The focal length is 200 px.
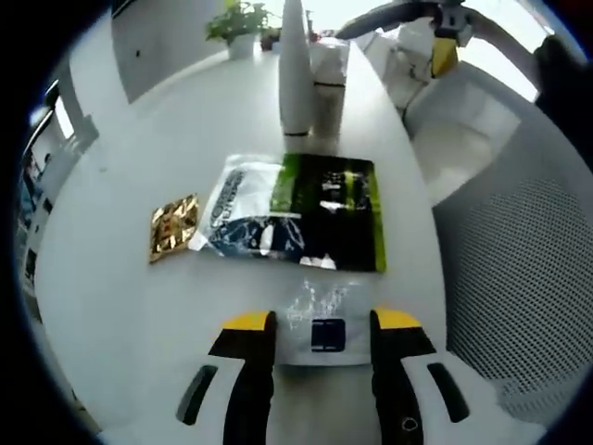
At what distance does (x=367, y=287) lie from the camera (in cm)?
13.3

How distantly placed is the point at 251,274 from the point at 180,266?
0.068 m

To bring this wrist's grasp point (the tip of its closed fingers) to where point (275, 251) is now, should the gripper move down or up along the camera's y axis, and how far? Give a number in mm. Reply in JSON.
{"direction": "up", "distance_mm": 33}

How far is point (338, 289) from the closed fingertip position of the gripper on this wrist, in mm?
22

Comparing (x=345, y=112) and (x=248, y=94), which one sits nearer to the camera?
(x=345, y=112)

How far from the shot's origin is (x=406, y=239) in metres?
0.154

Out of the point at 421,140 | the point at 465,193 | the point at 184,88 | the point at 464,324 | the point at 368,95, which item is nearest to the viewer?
the point at 464,324

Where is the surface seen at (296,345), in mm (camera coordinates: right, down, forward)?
(-11, 75, 110)

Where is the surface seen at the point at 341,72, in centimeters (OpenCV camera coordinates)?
(2.2, -13.0, 12.5)

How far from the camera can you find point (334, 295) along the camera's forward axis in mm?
129

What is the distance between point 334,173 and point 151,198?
0.214 metres

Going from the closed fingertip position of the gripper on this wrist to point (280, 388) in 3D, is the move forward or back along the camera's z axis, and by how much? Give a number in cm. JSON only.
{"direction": "back", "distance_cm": 2.8}

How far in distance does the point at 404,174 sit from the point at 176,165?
278 millimetres

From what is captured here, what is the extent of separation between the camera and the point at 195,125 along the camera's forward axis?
24.9cm

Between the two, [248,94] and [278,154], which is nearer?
[278,154]

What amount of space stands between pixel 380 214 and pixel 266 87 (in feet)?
1.165

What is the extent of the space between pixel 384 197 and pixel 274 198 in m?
0.101

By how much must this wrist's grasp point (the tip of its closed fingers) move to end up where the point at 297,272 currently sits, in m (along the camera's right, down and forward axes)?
(-0.009, -0.019, 0.014)

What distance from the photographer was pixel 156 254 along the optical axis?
0.457 feet

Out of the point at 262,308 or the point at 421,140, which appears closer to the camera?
the point at 262,308

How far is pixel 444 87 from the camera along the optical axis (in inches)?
7.24

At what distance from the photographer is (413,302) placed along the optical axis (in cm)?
12.7

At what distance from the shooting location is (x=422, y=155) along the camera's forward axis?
0.802ft

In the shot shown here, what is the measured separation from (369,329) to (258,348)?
0.075m

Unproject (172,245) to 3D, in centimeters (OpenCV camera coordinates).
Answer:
(-12.9, 1.5, 14.4)

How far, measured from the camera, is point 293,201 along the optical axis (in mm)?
167

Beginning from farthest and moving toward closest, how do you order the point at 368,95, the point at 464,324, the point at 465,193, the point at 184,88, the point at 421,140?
1. the point at 184,88
2. the point at 368,95
3. the point at 421,140
4. the point at 465,193
5. the point at 464,324
